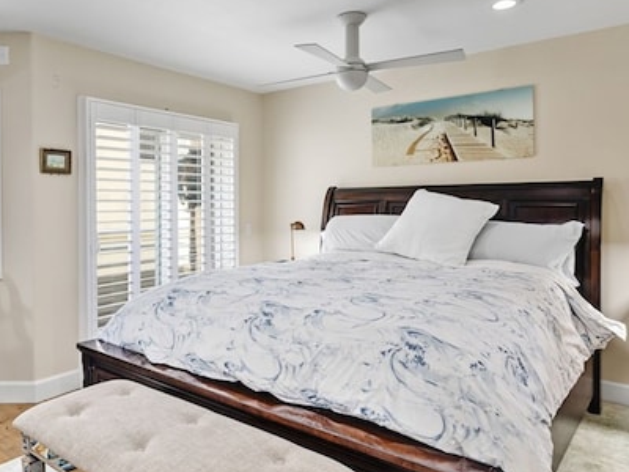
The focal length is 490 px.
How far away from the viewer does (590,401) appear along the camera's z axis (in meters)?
3.44

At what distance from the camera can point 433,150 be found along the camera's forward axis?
414 cm

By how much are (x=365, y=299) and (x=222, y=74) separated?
296cm

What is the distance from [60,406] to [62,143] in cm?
214

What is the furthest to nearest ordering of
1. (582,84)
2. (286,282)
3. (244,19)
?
(582,84) > (244,19) > (286,282)

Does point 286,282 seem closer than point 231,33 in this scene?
Yes

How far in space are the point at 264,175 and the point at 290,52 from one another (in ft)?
5.49

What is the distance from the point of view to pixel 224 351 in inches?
83.4

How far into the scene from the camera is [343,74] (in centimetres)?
300

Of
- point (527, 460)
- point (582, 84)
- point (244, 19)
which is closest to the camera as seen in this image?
point (527, 460)

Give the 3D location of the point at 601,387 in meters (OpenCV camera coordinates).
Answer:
(1.91, 1.02, 3.64)

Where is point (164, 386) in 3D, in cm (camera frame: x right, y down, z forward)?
(-71, 70, 225)

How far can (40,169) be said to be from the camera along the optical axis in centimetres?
318

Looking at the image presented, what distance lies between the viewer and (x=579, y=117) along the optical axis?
11.9 feet

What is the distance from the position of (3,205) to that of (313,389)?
103 inches

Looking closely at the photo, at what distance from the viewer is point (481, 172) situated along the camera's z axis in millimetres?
3984

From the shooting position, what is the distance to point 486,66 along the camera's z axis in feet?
12.8

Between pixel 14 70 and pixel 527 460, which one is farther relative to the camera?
pixel 14 70

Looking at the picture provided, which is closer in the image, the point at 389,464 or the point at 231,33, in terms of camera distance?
the point at 389,464

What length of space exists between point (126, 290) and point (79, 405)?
1965 millimetres

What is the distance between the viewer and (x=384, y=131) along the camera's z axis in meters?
4.36

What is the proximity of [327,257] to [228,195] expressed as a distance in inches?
62.3

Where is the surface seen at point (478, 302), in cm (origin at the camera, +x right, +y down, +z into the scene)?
(69, 28, 221)
